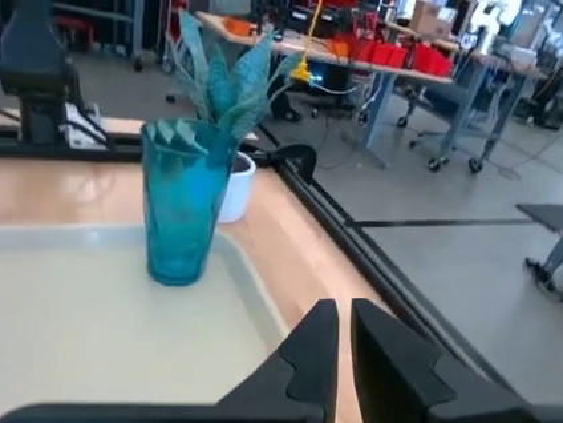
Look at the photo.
end effector tip to the beige tray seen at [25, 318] distance: 35.7 cm
fingers to the plant forward along the tool axis: 43.4 cm
range to the cup seen at [185, 168] from gripper tips: 30.5 cm
fingertip-to-plant lateral offset: left: 10.0 cm
